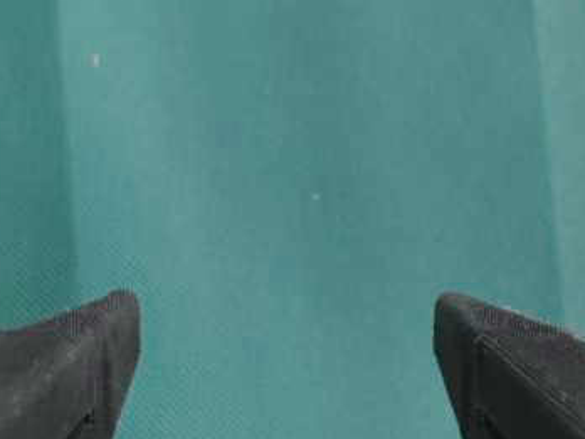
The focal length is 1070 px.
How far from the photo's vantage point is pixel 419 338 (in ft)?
0.843

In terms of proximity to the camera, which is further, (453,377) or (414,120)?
(414,120)

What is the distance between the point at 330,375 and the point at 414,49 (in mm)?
83

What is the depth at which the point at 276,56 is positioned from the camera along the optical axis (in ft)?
0.875

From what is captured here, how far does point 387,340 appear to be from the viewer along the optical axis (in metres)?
0.257

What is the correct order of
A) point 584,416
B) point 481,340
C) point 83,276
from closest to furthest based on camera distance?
point 584,416 < point 481,340 < point 83,276

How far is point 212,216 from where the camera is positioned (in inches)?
10.26

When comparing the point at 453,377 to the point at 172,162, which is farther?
the point at 172,162

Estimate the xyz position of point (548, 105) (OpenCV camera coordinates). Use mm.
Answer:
(63, -28, 266)

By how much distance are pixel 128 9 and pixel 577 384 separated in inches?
7.13

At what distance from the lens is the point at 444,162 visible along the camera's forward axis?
0.864 ft

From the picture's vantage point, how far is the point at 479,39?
0.268 m

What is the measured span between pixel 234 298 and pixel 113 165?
4.4cm

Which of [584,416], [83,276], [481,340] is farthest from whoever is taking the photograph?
[83,276]

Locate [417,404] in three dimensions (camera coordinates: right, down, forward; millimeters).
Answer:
(30, 44, 255)

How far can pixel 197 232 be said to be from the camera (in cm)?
26.0

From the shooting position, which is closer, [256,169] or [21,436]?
[21,436]

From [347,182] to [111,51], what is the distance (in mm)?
67

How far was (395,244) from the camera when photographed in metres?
0.260

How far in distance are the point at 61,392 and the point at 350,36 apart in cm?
16.4

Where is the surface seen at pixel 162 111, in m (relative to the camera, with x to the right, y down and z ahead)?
(-0.032, -0.026, 0.264)

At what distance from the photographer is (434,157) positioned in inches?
10.37

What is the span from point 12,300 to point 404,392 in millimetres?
97
